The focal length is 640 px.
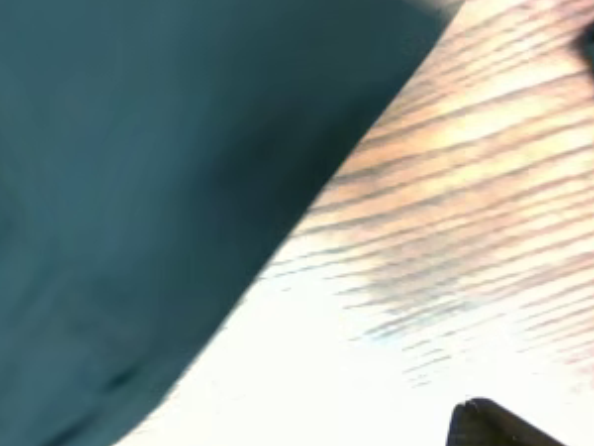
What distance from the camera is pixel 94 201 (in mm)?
243

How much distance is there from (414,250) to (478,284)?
0.091 ft

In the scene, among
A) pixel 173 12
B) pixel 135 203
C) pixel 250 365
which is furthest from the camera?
pixel 250 365

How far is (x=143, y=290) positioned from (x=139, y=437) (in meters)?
0.071

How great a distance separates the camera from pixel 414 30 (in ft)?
0.747

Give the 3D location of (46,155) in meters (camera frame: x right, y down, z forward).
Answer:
(-0.097, -0.026, 0.237)

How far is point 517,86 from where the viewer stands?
234mm

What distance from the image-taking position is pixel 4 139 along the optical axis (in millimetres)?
234

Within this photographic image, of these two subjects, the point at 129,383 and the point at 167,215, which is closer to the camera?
the point at 167,215

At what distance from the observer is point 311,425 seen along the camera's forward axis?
0.909 ft

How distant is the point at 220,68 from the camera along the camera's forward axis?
0.230 metres

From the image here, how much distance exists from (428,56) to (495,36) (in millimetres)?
23

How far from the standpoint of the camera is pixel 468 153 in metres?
0.242

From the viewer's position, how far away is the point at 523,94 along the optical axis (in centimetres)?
23.5

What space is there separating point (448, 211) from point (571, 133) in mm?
49

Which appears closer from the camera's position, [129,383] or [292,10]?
[292,10]

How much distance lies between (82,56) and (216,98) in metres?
0.052

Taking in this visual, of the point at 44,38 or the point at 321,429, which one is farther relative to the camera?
the point at 321,429

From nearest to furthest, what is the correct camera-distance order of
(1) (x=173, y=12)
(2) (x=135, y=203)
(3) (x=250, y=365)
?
1. (1) (x=173, y=12)
2. (2) (x=135, y=203)
3. (3) (x=250, y=365)

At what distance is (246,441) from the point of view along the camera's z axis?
11.00 inches

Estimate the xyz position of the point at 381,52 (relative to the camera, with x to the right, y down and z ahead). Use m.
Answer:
(0.029, -0.060, 0.230)

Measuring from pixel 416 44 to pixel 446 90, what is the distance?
0.019 metres

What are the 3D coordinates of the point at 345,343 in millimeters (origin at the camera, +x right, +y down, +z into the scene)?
(18, 48, 265)
